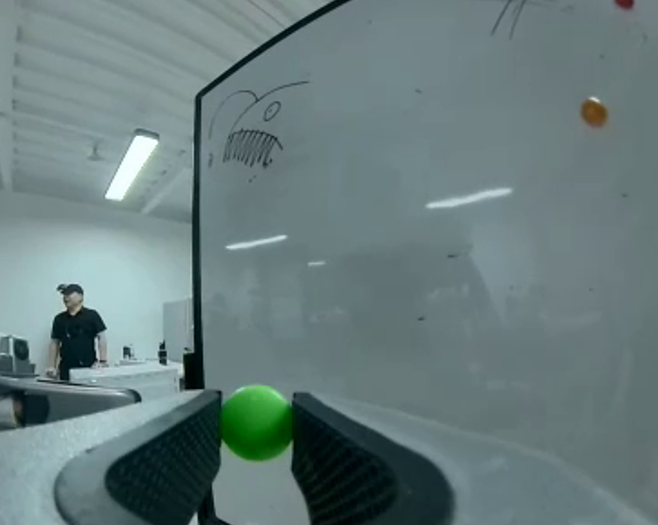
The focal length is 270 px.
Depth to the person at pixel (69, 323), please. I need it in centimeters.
Estimated at 165.2 cm.

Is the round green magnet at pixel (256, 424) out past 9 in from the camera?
no

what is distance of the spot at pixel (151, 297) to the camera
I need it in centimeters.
I'd estimate 290.4 cm.

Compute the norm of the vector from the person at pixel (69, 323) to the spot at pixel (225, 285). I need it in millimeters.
Approximately 2416 mm.

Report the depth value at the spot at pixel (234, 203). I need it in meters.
About 0.426 m from the camera.

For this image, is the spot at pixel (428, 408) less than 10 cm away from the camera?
no

